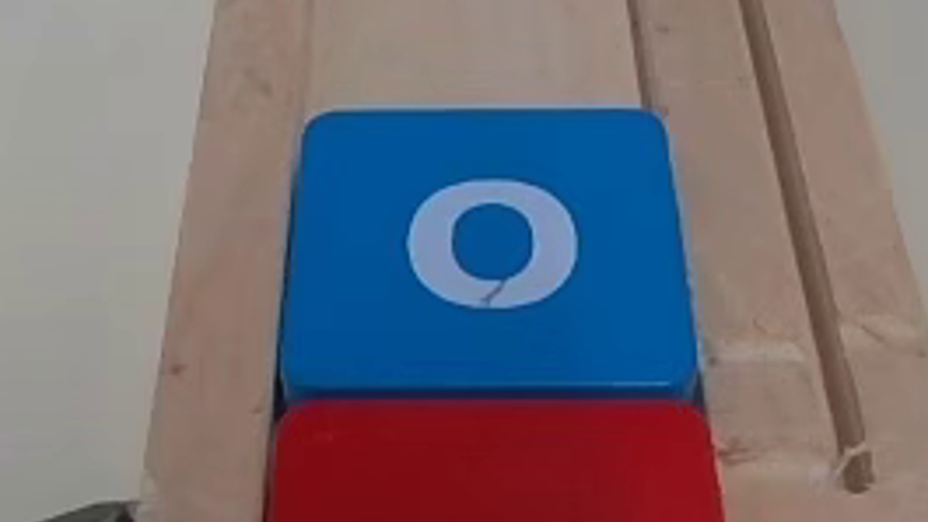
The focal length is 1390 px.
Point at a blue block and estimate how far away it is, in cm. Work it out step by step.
Pixel: (481, 253)
Edge pixels: (288, 253), (684, 253)
Span in pixels = 684 - 288 = 396 px
Actual span ~ 3.1 cm
Distance = focal length * actual span / span in pixels = 1390 * 3.1 / 396 = 10.9 cm
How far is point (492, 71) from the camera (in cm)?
13.1
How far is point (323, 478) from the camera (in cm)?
9.7
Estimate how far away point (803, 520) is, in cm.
10.0
